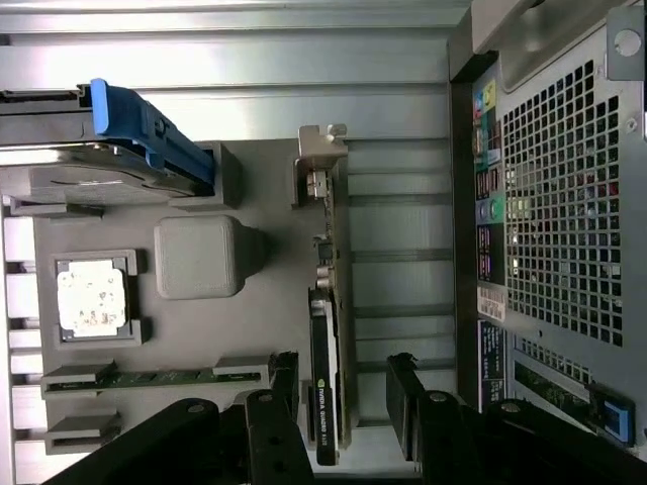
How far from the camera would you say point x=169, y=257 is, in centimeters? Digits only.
13.6
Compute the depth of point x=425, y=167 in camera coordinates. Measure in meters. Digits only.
0.282
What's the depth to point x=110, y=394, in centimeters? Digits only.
27.5
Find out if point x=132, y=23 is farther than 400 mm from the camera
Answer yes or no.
no
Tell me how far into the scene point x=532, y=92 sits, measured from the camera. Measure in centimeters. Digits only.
19.5
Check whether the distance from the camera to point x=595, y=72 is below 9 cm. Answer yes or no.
no
